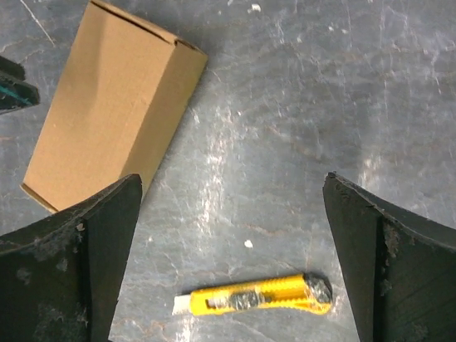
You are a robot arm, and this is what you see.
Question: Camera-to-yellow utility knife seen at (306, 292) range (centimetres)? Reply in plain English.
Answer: 26.6 centimeters, roughly.

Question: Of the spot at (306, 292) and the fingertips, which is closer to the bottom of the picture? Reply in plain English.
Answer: The spot at (306, 292) is closer to the bottom edge than the fingertips.

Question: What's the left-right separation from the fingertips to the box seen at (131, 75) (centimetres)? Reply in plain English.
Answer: Roughly 7.6 centimeters to the left for the box.

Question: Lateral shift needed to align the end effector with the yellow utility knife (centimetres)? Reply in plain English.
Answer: From here, 6.0 centimeters to the right.

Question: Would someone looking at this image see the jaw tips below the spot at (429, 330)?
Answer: No.

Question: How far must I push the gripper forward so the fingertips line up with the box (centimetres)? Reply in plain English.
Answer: Approx. 11.6 centimeters.

